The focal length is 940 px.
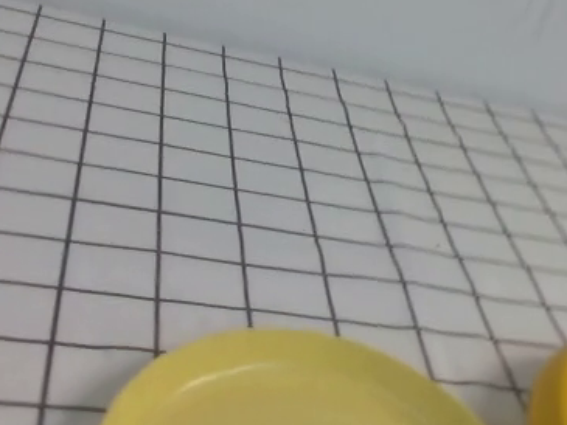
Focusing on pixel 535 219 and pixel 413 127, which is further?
pixel 413 127

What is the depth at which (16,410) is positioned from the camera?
1.355ft

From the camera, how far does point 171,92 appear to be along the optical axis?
27.27 inches

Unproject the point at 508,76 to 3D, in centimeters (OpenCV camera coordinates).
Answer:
(20.1, -12.2, 82.5)

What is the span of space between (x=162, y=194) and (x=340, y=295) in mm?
128

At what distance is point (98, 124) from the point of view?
0.63 metres

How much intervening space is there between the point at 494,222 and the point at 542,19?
239 millimetres

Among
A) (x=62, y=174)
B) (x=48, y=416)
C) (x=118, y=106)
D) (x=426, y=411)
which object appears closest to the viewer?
(x=48, y=416)

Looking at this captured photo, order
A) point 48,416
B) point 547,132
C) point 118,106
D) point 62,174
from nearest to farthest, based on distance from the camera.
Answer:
point 48,416, point 62,174, point 118,106, point 547,132

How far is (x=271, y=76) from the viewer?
0.76 metres

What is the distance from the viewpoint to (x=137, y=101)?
0.67 m

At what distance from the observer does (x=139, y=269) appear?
50.9 centimetres

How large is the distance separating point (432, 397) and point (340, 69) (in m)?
0.41

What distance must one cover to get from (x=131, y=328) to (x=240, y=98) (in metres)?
0.29

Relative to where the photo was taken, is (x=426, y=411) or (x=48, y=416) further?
(x=426, y=411)

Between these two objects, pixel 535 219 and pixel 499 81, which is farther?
pixel 499 81

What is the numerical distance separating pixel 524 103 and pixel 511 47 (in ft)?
0.19

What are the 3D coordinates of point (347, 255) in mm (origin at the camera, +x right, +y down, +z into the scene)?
(39, 26, 569)

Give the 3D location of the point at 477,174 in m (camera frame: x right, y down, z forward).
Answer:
(0.148, -0.029, 0.707)

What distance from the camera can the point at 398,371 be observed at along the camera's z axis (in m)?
0.46

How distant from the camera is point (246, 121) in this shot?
68.5 cm

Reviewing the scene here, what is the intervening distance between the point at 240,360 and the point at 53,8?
1.379 feet

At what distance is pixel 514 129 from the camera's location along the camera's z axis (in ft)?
2.62
